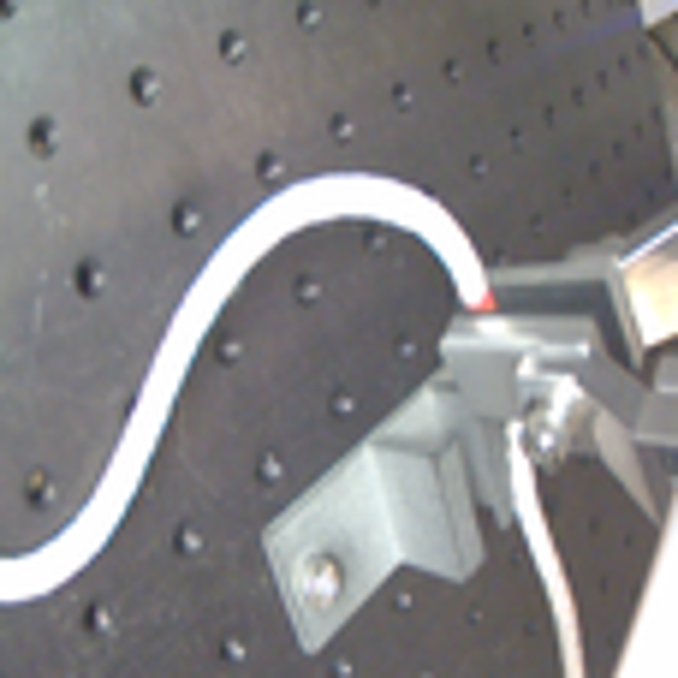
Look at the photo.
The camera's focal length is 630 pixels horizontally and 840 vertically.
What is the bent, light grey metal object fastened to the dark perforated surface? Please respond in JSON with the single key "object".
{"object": "bracket"}

Is the point at (544, 484) more in the foreground than the point at (62, 115)?
No.

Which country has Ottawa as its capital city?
Ottawa is the capital city of Canada.

Which has the larger depth value, the point at (585, 520) or the point at (246, 478)? Answer in a sentence.
It would be the point at (585, 520).

Find the depth of the grey metal bracket seen at (395, 508). In mm, please. Tell me briefly.
Depth: 164mm.

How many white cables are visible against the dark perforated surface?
There are two white cables visible.

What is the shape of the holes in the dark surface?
The holes are round.

Depth reading at the point at (211, 205) in mm? Tell me briefly.
Roughly 141mm from the viewpoint.

